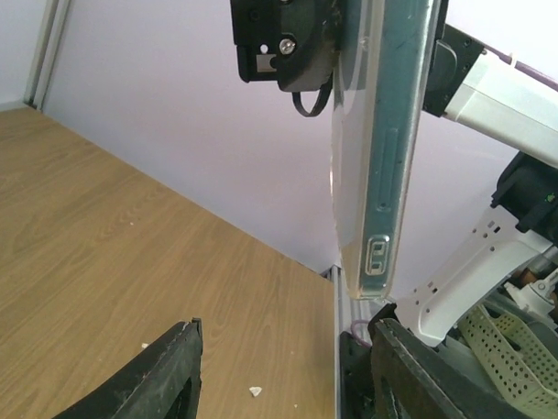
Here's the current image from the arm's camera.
the spot at pixel (312, 285) z-depth: 28.3 in
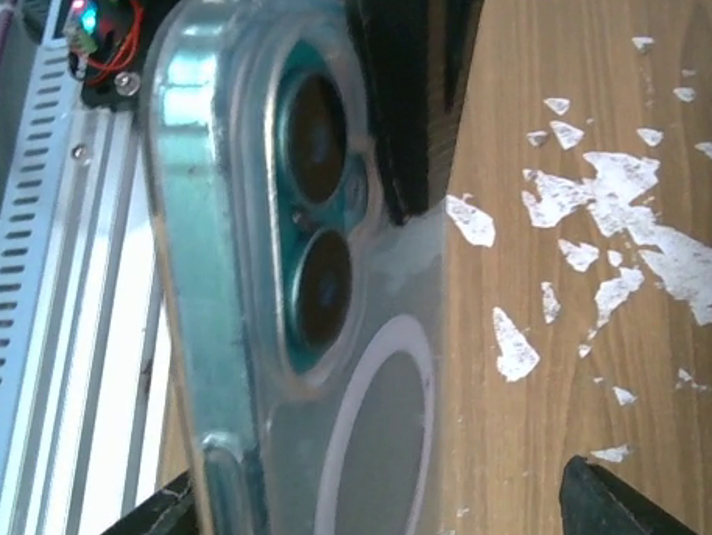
the spot at pixel (327, 308) z-depth: 2.9 in
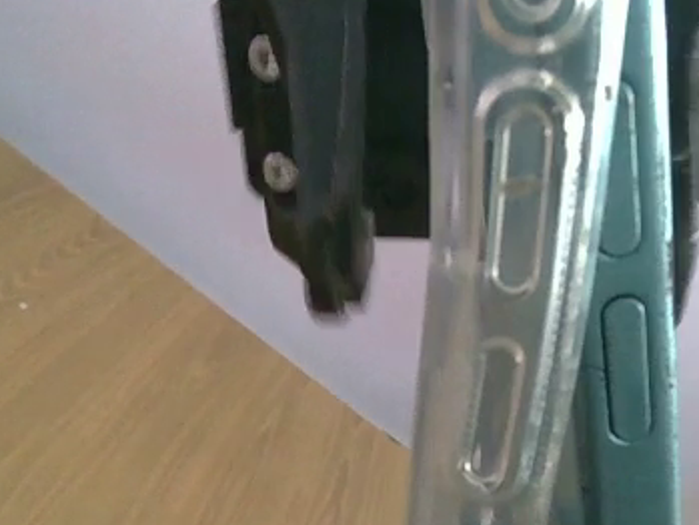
the spot at pixel (25, 399) z-depth: 19.9 in
